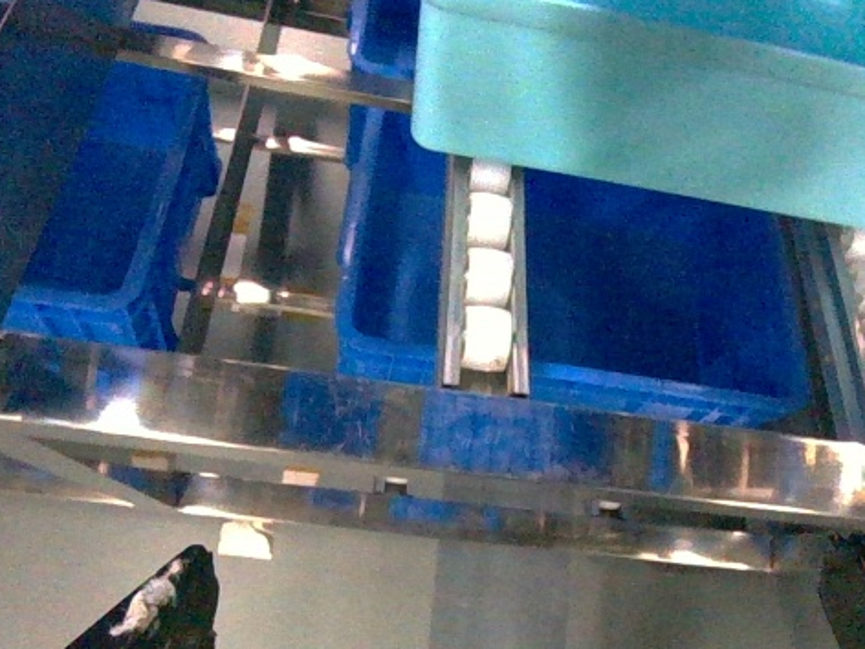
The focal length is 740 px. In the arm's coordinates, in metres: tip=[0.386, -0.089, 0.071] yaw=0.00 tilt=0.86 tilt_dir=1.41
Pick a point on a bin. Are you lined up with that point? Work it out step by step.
Bin: pixel (722, 55)
Going straight down, the gripper lands at: (355, 630)
Gap right in the picture: about 0.132 m
Gap up in the picture: about 0.223 m
Picture right, in the arm's axes = (cos(yaw), sin(yaw)) = (cos(0.00), sin(0.00)) = (1.000, 0.000)
Picture up, in the arm's axes = (-sin(yaw), cos(yaw)) = (0.000, 1.000)
Move = gap right * picture right + gap up * picture up = 0.132 * (1.000, 0.000) + 0.223 * (0.000, 1.000) = (0.132, 0.223) m
New position = tip + move = (0.386, -0.089) + (0.132, 0.223) = (0.518, 0.134) m
Distance to move = sqrt(0.132^2 + 0.223^2) = 0.259 m
Lined up (within 0.02 m)? 0.259 >= 0.02, so no
